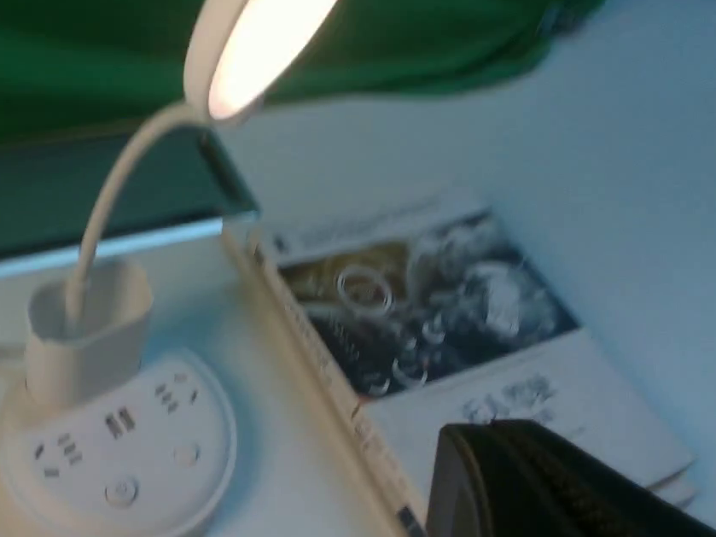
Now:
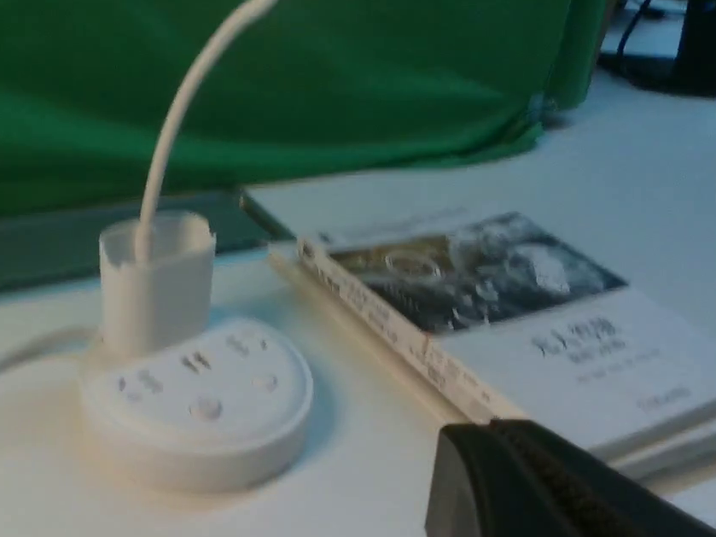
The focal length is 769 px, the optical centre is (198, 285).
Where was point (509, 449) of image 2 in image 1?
on the gripper
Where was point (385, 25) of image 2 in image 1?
out of view
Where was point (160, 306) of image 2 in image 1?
[83, 373]
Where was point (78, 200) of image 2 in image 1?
[15, 133]
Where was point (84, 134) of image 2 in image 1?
[20, 68]
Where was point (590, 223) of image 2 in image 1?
[571, 195]
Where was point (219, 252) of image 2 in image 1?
[167, 220]
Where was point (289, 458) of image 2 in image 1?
[204, 527]
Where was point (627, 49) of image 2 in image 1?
out of view
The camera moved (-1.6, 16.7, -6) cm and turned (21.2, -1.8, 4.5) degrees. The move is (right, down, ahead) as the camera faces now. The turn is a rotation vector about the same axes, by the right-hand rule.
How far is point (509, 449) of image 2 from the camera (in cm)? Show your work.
Same point in image 1: it moves with the camera, so can't triangulate
Depth ≈ 10.5 cm
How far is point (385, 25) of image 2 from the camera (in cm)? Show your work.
Same point in image 1: out of view, so can't triangulate
Depth ≈ 60.8 cm
